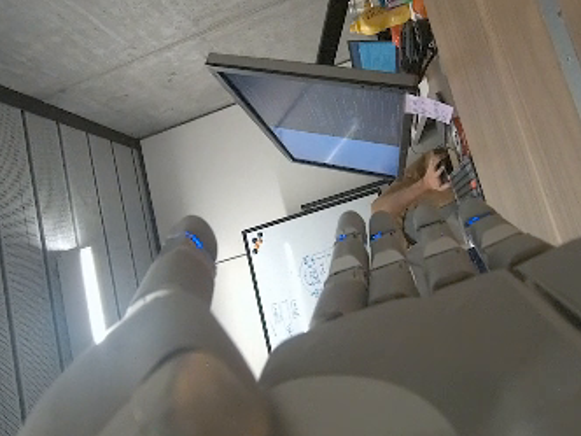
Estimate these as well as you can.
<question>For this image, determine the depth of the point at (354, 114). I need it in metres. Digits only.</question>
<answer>0.754</answer>
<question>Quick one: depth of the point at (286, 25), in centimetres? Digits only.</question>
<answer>181.2</answer>
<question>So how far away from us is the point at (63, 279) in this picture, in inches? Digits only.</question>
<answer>69.0</answer>
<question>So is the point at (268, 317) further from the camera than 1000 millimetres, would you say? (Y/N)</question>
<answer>Y</answer>
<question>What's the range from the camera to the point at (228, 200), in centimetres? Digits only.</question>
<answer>247.3</answer>
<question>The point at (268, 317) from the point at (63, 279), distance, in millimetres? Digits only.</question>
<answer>977</answer>
